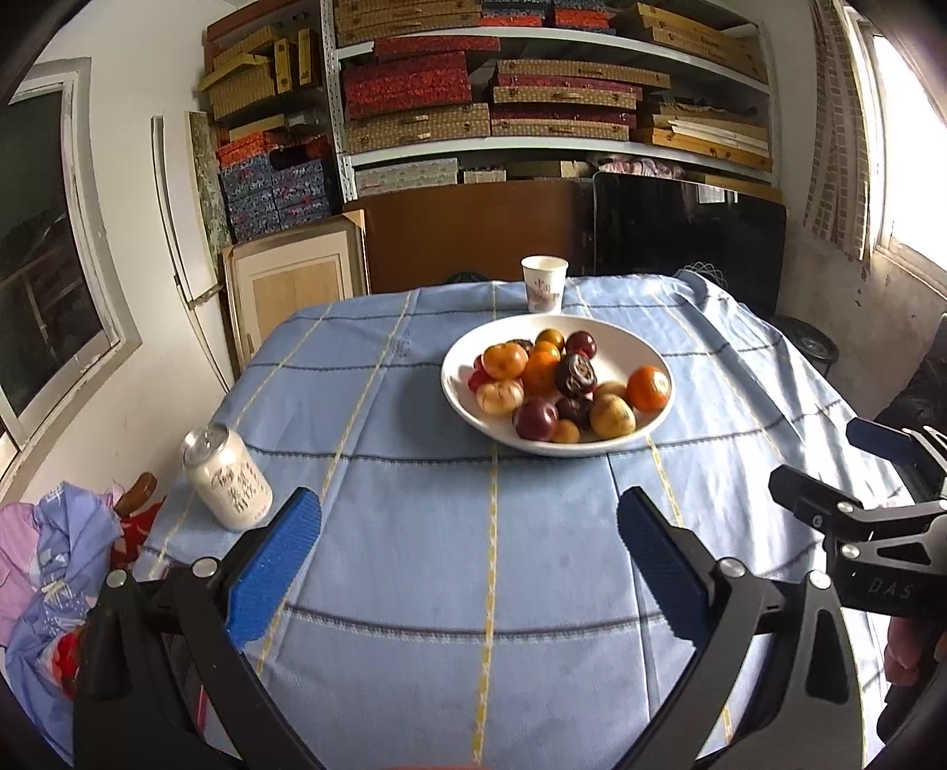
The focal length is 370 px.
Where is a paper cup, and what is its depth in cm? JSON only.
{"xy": [544, 273], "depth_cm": 52.0}
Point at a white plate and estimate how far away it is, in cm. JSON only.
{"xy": [622, 351], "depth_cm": 43.6}
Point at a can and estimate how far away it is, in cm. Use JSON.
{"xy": [222, 471], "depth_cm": 24.3}
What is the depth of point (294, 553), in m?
0.090
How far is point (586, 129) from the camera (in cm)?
104.5
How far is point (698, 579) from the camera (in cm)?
6.1
